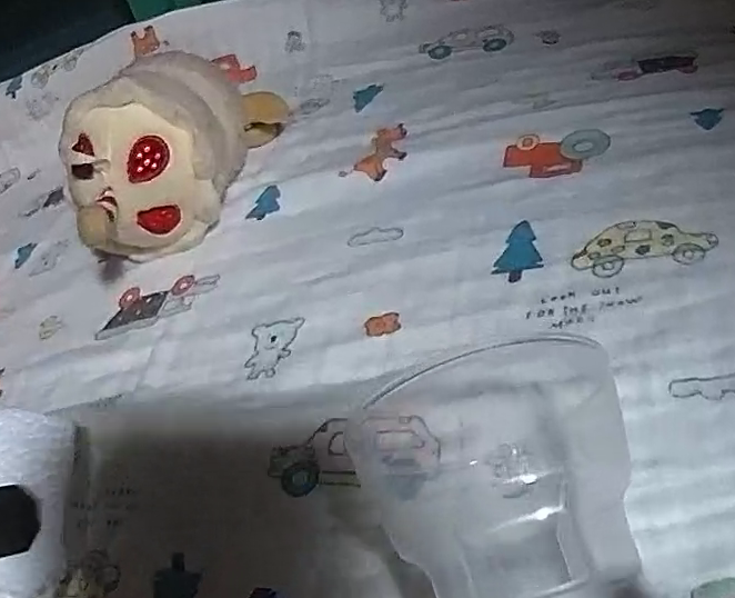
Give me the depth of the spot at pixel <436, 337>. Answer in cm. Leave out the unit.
22.4

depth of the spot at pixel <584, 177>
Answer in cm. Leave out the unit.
26.3

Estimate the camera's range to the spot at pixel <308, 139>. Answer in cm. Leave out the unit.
35.4

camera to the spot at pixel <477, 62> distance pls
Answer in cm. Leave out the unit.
36.9

